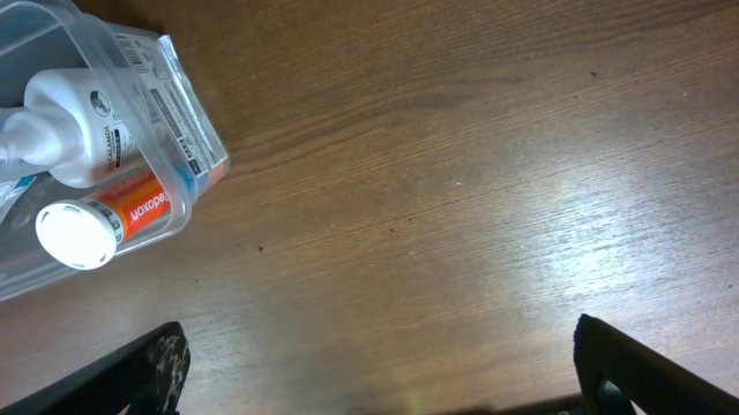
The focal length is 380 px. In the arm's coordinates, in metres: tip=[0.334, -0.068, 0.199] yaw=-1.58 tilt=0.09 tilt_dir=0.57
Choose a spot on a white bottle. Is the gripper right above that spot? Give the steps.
White bottle: pixel (67, 136)
Spot straight below the gripper: (381, 157)
Error right in the picture ≈ -0.157 m
Error up in the picture ≈ 0.034 m
Picture right, in the arm's axes = (cos(yaw), sin(yaw)) = (cos(-1.58), sin(-1.58)) = (-0.009, -1.000)
Picture up, in the arm's axes = (-sin(yaw), cos(yaw)) = (1.000, -0.009)
Move = error right * picture right + error up * picture up = -0.157 * (-0.009, -1.000) + 0.034 * (1.000, -0.009) = (0.035, 0.157) m
Target = tip + move = (0.334, -0.068) + (0.035, 0.157) = (0.369, 0.089) m
Distance to move = sqrt(0.035^2 + 0.157^2) = 0.161 m
Lined up (within 0.02 m)? 0.161 >= 0.02, so no
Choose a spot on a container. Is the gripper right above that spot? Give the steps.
Container: pixel (54, 38)
Spot straight below the gripper: (381, 157)
Error right in the picture ≈ -0.178 m
Error up in the picture ≈ 0.081 m
Picture right, in the arm's axes = (cos(yaw), sin(yaw)) = (cos(-1.58), sin(-1.58)) = (-0.009, -1.000)
Picture up, in the arm's axes = (-sin(yaw), cos(yaw)) = (1.000, -0.009)
Move = error right * picture right + error up * picture up = -0.178 * (-0.009, -1.000) + 0.081 * (1.000, -0.009) = (0.083, 0.177) m
Target = tip + move = (0.334, -0.068) + (0.083, 0.177) = (0.417, 0.109) m
Distance to move = sqrt(0.083^2 + 0.177^2) = 0.195 m
Lined up (within 0.02 m)? 0.195 >= 0.02, so no
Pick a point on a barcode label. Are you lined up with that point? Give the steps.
Barcode label: pixel (132, 55)
Spot straight below the gripper: (381, 157)
Error right in the picture ≈ -0.145 m
Error up in the picture ≈ 0.073 m
Picture right, in the arm's axes = (cos(yaw), sin(yaw)) = (cos(-1.58), sin(-1.58)) = (-0.009, -1.000)
Picture up, in the arm's axes = (-sin(yaw), cos(yaw)) = (1.000, -0.009)
Move = error right * picture right + error up * picture up = -0.145 * (-0.009, -1.000) + 0.073 * (1.000, -0.009) = (0.074, 0.144) m
Target = tip + move = (0.334, -0.068) + (0.074, 0.144) = (0.408, 0.076) m
Distance to move = sqrt(0.074^2 + 0.144^2) = 0.162 m
Lined up (within 0.02 m)? 0.162 >= 0.02, so no
